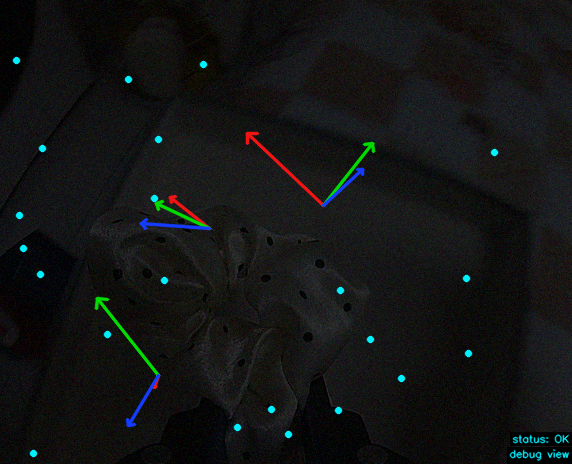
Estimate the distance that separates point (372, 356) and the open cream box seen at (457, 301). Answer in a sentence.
The actual distance between point (372, 356) and the open cream box seen at (457, 301) is close to 6.0cm.
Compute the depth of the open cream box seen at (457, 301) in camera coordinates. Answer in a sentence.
From the viewpoint of this photo, the open cream box seen at (457, 301) is 20.6cm away.
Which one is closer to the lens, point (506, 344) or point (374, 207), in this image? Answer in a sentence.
Between point (506, 344) and point (374, 207), the one more in the foreground is point (506, 344).
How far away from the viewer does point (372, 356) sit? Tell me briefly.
Point (372, 356) lies at roughly 18.9cm from the camera.
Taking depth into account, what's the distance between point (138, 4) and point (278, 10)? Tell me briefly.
Point (138, 4) and point (278, 10) sit about 48.2cm from each other.
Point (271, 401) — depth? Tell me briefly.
Along the camera's viewing axis, point (271, 401) is 9.3cm out.
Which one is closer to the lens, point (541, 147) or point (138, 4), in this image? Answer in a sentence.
Of point (541, 147) and point (138, 4), the one in front from the camera's view is point (541, 147).
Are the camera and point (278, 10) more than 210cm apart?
no
